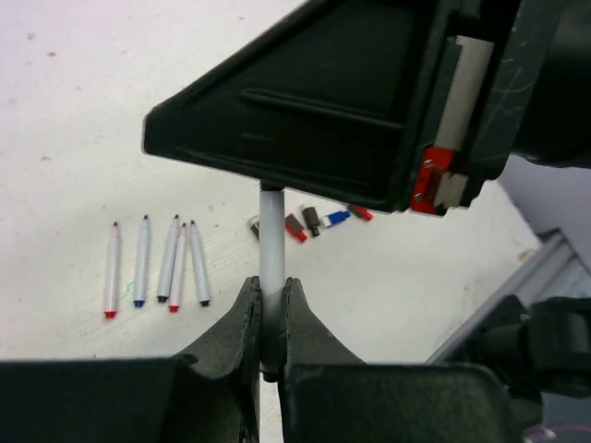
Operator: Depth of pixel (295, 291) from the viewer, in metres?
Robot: Looks like 0.122 m.
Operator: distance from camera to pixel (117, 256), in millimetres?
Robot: It's roughly 325 mm from the lens.
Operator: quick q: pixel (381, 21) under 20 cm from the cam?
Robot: Yes.
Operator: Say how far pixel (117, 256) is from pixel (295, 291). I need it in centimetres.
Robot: They're about 26.2 cm apart.
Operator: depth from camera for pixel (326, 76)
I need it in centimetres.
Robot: 10.3 cm, roughly.
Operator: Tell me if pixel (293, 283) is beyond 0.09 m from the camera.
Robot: Yes.
